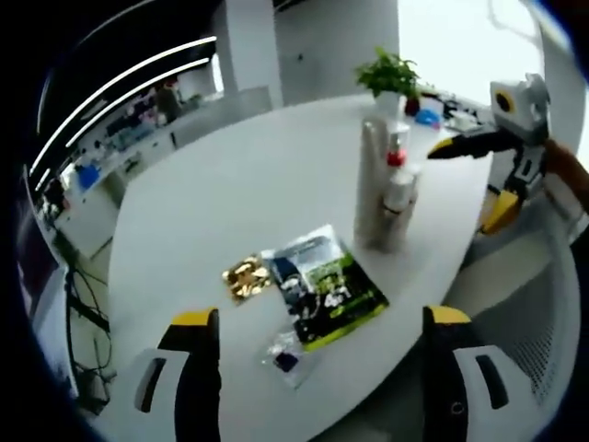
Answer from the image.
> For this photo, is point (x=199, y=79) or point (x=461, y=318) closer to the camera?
Point (x=461, y=318).
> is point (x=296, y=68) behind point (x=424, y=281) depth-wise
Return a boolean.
True
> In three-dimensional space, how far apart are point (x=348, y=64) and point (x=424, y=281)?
Approx. 9.0 feet.
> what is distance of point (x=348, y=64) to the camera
Approx. 6.1 feet.
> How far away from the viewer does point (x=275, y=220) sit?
Approx. 1.1 feet.
